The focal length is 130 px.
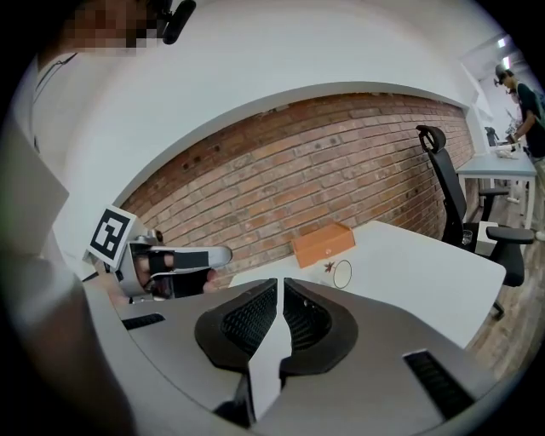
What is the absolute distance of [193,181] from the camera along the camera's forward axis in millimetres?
574

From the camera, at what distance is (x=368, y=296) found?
245mm

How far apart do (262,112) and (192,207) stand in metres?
0.584

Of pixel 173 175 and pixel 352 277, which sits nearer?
pixel 352 277

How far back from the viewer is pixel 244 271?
0.641 metres

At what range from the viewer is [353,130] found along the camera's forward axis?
53.2 centimetres

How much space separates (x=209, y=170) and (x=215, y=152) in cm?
9.5

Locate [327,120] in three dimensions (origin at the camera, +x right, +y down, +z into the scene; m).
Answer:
(0.248, -0.477, 0.526)

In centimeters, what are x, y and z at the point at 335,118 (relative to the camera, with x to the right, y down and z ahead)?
(29.0, -49.4, 52.3)

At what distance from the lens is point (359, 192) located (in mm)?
578

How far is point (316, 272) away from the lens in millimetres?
361

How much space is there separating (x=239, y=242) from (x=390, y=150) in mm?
970

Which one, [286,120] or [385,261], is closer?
[385,261]

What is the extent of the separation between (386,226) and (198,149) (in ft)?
3.190

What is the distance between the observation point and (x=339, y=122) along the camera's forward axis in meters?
0.526

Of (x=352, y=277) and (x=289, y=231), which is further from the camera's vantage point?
(x=289, y=231)

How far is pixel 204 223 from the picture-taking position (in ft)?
1.982

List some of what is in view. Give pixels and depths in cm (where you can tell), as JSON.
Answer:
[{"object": "cup", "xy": [340, 273], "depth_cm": 30.6}, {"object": "black office chair", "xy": [443, 169]}]
